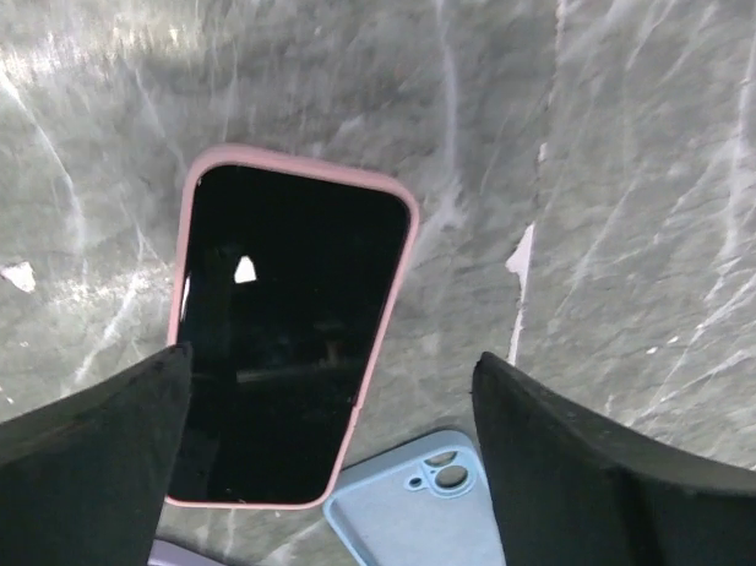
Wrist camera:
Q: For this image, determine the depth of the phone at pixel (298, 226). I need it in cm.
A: Maybe 17.0 centimetres.
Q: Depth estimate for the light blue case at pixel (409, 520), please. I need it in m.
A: Roughly 0.266 metres from the viewpoint.
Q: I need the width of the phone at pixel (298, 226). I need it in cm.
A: Maybe 7.6 centimetres.
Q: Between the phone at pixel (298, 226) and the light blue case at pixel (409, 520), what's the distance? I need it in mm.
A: About 172 millimetres, straight-line.
